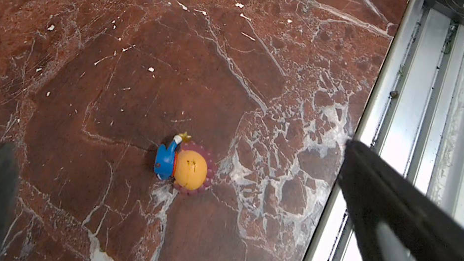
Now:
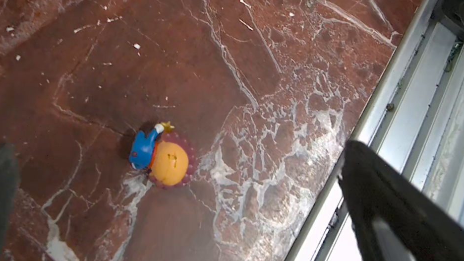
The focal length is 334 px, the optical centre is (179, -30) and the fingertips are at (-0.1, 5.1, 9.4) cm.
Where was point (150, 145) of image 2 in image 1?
[171, 155]
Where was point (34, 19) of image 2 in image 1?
[58, 57]
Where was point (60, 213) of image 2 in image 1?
[98, 226]
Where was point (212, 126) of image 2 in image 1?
[227, 133]
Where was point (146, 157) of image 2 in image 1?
[169, 166]
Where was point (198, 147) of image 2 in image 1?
[215, 153]
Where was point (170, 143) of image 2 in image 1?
[188, 151]
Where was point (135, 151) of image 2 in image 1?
[158, 162]
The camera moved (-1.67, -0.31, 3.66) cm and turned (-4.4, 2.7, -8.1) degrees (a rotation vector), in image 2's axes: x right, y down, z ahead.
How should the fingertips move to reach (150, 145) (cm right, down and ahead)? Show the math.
In image 1: (171, 155)
Lens distortion: small, but non-square pixels can throw off triangulation
Depth by eye ≈ 24.0 cm
Right of the camera ≈ -2.0 cm
Down from the camera ≈ 11.7 cm
Offset = (right, down, depth) − fingertips = (-2.0, 11.7, 24.0) − (-0.1, 5.1, 9.4) = (-1.9, 6.6, 14.6) cm
Between the fingers? no
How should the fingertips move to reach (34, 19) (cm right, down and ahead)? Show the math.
In image 1: (58, 57)
Lens distortion: small
Without the rotation = (58, 57) rotated by (4.4, -2.7, 8.1) degrees = (33, 13)
Shift in y = 13 − 19 = -6 px, too small to triangulate
Depth by eye ≈ 29.4 cm
Right of the camera ≈ -12.8 cm
Down from the camera ≈ 4.0 cm
Offset = (right, down, depth) − fingertips = (-12.8, 4.0, 29.4) − (-0.1, 5.1, 9.4) = (-12.7, -1.1, 20.0) cm
Between the fingers? no
